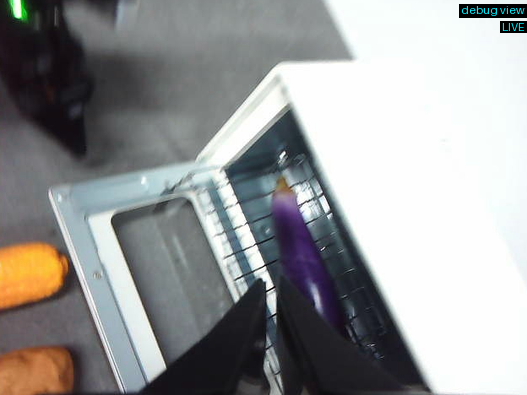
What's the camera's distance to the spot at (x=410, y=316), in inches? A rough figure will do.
It's 11 inches away.
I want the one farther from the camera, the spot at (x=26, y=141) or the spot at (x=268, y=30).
The spot at (x=268, y=30) is the more distant one.
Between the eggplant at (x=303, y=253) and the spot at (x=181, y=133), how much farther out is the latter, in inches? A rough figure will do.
Just about 5 inches.
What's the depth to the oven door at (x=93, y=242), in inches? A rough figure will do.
I'd say 14 inches.
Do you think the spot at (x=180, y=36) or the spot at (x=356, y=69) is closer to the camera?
The spot at (x=356, y=69), I think.
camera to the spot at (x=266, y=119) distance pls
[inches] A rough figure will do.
The depth is 13 inches.
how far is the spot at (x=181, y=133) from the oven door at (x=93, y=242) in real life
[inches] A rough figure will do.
Straight line: 8 inches.
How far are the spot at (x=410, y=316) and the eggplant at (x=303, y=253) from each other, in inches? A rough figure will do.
That's roughly 4 inches.
